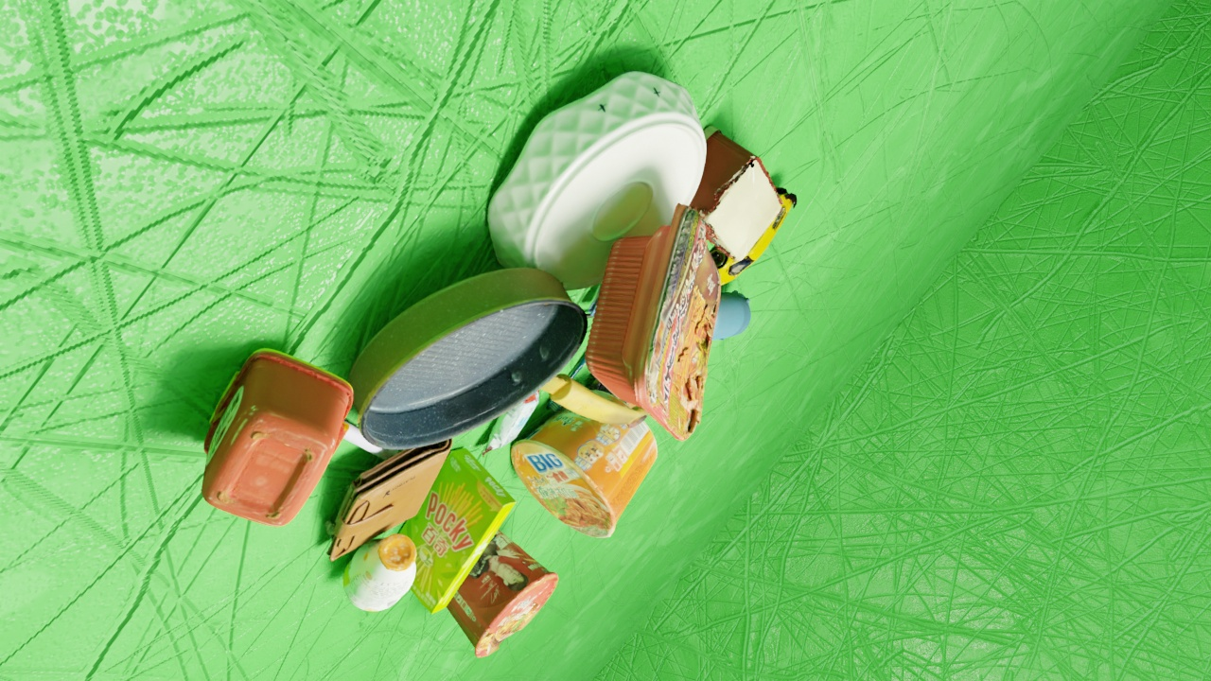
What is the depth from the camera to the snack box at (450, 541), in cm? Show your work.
Edge pixels: (489, 473), (411, 592)
True size across the view ≈ 14.7 cm
Apparent size = √((489 − 411)² + (592 − 473)²) = 142 px
Focal length ≈ 870 px
Depth = focal length × true size / apparent size = 870 × 14.7 / 142 = 90.1 cm
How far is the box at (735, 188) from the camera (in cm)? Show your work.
Edge pixels: (706, 147), (781, 208)
True size across the view ≈ 10.0 cm
Apparent size = √((781 − 706)² + (208 − 147)²) = 97 px
Depth = focal length × true size / apparent size = 870 × 10.0 / 97 = 89.7 cm
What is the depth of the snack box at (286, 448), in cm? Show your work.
Edge pixels: (304, 362), (238, 516)
True size across the view ≈ 10.8 cm
Apparent size = √((304 − 238)² + (516 − 362)²) = 168 px
Depth = focal length × true size / apparent size = 870 × 10.8 / 168 = 55.9 cm
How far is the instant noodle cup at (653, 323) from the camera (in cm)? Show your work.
Edge pixels: (688, 206), (655, 421)
True size across the view ≈ 18.3 cm
Apparent size = √((688 − 655)² + (421 − 206)²) = 218 px
Depth = focal length × true size / apparent size = 870 × 18.3 / 218 = 73.0 cm
